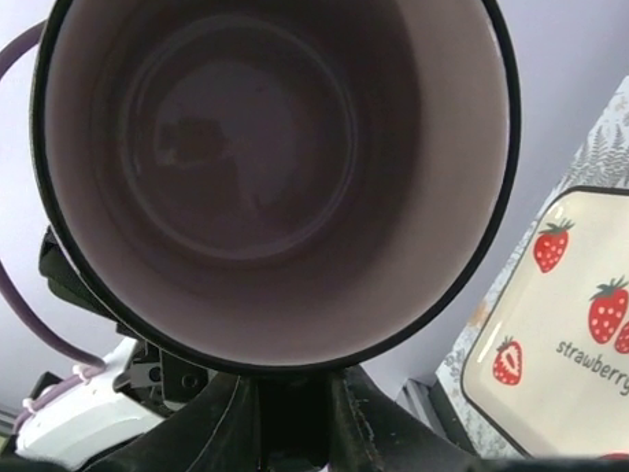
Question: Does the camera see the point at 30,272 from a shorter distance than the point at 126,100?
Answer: no

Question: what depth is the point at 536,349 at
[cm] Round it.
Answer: It's roughly 61 centimetres from the lens.

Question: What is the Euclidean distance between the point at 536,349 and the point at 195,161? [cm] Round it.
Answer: They're about 55 centimetres apart.

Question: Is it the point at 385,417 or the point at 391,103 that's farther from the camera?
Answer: the point at 391,103

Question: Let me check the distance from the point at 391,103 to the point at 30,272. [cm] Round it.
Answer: About 71 centimetres.

